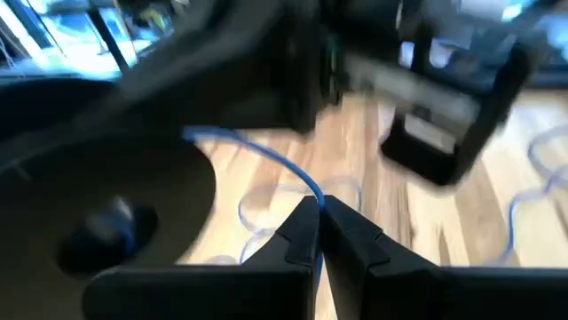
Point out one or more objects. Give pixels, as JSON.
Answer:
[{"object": "cord", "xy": [304, 177]}, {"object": "spool", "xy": [106, 204]}]

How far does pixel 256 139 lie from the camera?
1.585ft

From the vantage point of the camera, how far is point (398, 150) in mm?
111

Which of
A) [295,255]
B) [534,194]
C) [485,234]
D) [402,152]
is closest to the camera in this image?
[295,255]

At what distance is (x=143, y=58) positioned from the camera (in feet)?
0.316

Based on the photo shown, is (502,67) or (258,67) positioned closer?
(502,67)

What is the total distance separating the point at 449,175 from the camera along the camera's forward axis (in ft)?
0.321

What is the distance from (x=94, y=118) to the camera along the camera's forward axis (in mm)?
84

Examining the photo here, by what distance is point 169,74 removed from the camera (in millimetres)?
90

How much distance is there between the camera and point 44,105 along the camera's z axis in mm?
78

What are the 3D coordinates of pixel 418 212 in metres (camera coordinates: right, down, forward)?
(0.152, 0.056, 0.330)

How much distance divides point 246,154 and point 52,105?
37.7 cm

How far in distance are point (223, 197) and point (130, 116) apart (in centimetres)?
31.4

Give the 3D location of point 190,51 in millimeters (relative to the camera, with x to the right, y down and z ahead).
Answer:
(-31, -36, 93)

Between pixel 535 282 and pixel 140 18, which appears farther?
pixel 140 18

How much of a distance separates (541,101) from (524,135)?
9.8cm

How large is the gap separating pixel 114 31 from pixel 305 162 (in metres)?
3.212

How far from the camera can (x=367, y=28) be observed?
0.097m
